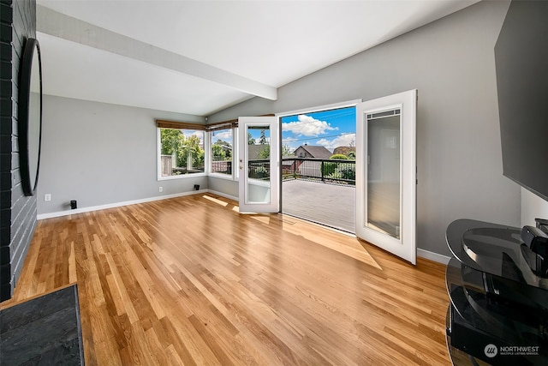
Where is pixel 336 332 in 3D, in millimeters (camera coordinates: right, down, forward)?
(417, 1001, 1427)

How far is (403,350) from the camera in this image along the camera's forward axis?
4.22ft

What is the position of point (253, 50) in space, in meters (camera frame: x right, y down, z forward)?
(-0.25, -1.67, 2.68)

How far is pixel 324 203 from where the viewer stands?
491cm

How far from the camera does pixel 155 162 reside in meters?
5.27

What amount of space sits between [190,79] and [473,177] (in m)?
3.90

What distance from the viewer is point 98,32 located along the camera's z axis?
7.20 feet

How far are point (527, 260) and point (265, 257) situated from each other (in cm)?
202

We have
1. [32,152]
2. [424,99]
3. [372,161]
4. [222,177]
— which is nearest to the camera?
[32,152]

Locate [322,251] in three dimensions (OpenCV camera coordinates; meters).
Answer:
(0.59, 0.84, 2.60)

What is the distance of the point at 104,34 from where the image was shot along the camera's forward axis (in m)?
2.24

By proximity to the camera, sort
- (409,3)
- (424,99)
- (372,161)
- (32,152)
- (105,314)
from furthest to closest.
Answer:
(372,161)
(424,99)
(409,3)
(105,314)
(32,152)

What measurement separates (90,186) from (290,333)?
4.95 m

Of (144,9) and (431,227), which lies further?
(431,227)

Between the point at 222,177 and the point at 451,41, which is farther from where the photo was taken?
the point at 222,177

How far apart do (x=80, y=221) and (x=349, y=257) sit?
14.7ft

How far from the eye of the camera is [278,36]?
7.81 ft

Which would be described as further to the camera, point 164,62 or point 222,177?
point 222,177

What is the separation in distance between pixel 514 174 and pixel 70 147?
599 cm

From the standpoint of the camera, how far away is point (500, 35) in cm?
117

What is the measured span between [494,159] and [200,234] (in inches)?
136

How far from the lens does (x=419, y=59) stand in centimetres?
232

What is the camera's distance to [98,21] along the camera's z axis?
83.4 inches
